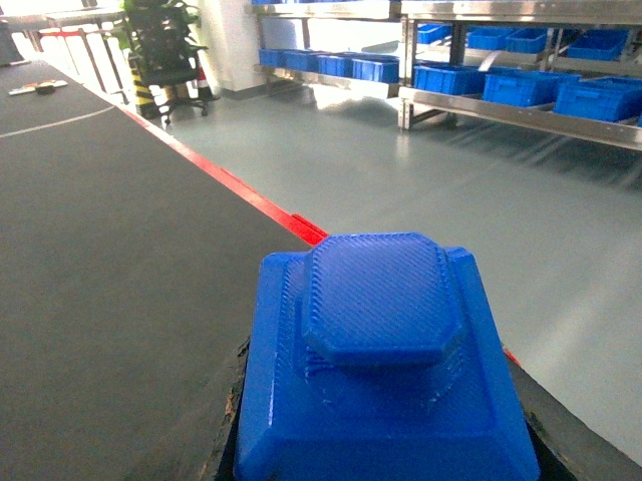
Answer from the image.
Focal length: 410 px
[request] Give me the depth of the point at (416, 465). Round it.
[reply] Somewhere near 6 cm.
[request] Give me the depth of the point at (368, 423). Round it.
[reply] Somewhere near 6 cm.
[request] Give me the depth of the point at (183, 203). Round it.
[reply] Somewhere near 73 cm.
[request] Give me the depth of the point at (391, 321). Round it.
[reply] Somewhere near 6 cm.
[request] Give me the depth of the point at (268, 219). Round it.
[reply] Somewhere near 65 cm.
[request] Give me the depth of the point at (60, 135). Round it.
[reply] Somewhere near 112 cm.
